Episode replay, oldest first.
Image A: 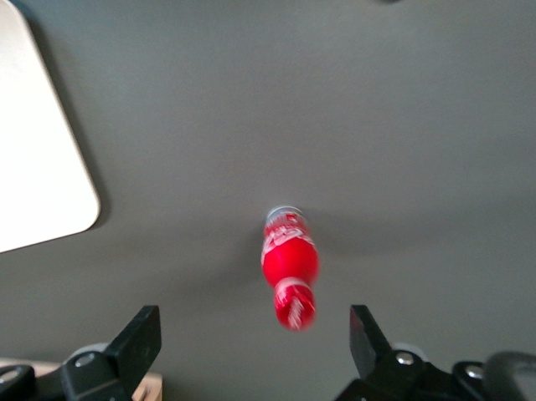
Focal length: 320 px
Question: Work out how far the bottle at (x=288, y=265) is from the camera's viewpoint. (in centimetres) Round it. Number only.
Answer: 25

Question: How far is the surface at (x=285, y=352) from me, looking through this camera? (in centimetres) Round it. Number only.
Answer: 43

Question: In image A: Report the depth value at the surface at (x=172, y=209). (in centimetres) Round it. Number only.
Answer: 38

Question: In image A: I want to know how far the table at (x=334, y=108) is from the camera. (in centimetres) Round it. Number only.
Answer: 36

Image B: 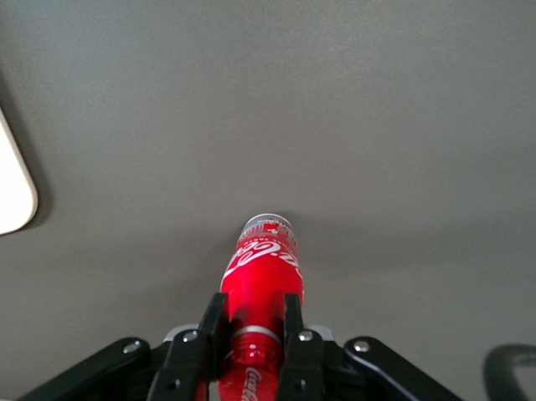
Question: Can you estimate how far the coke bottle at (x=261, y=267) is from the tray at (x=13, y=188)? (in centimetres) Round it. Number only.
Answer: 27

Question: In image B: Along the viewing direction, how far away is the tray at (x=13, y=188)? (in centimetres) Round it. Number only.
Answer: 30

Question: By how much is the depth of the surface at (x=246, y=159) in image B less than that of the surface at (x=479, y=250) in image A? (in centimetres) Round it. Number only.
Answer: 10

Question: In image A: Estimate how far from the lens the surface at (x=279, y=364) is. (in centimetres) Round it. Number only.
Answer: 44

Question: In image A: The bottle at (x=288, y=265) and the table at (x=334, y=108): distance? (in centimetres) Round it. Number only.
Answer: 20

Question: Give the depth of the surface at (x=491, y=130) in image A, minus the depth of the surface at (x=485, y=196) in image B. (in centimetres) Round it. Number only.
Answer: 5

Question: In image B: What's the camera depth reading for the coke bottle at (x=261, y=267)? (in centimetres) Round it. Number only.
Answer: 17

